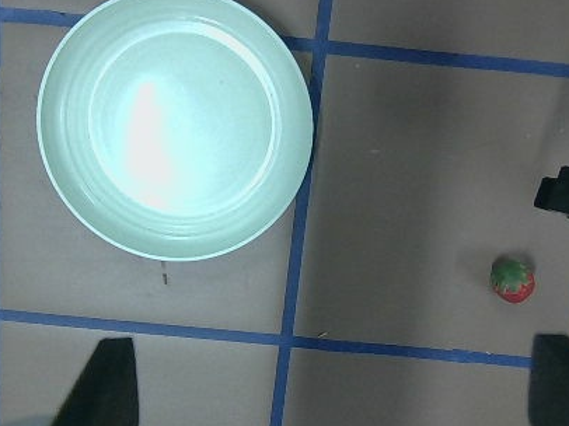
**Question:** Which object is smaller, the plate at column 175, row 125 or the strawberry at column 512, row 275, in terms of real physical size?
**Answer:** The strawberry

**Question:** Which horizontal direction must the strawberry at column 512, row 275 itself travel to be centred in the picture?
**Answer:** Left

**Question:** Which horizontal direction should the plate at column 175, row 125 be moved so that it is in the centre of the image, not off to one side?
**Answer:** Right

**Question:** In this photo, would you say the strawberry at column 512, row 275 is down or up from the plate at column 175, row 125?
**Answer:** Down

